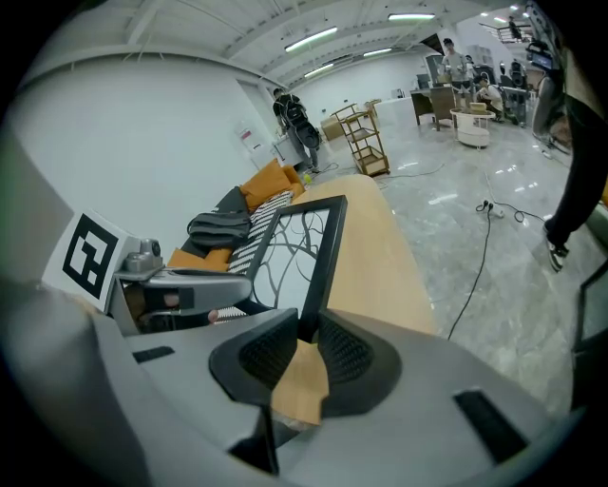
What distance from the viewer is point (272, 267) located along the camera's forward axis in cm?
15.3

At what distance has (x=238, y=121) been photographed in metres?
1.67

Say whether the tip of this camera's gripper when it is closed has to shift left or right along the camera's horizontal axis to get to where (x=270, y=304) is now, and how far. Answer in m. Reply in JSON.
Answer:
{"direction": "left", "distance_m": 0.028}

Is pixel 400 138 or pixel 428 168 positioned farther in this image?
pixel 400 138

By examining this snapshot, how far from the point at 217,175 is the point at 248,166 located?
561mm

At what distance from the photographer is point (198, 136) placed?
107.4cm

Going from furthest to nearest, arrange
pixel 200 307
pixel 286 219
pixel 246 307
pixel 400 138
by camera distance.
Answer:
pixel 400 138
pixel 286 219
pixel 246 307
pixel 200 307

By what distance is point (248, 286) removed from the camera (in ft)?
0.48

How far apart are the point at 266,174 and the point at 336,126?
159.12 inches

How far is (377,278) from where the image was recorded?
12.61 inches

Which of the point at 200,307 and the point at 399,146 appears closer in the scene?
the point at 200,307

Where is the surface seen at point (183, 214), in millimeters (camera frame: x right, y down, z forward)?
(-962, -201, 906)

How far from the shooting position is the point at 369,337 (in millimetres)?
63

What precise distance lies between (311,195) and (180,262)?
0.86m

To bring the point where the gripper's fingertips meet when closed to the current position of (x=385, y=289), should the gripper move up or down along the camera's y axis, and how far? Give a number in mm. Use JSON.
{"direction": "down", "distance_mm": 60}

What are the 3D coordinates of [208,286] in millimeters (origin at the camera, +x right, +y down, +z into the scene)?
(-91, 43, 113)

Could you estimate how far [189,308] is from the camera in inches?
3.84

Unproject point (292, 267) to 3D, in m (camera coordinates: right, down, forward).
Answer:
(-0.014, 0.027, 0.138)

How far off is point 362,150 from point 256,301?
2.21m

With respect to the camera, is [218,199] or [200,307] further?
[218,199]

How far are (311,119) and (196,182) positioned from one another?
5.12 metres

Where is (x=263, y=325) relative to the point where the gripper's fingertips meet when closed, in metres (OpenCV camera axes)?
(-0.019, -0.003, -0.031)

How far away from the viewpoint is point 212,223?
3.000 feet

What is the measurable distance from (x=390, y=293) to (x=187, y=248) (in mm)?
1142

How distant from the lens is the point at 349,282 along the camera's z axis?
0.35 meters

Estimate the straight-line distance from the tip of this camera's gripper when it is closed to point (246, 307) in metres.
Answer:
0.07

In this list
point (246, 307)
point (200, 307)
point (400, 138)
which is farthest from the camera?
point (400, 138)
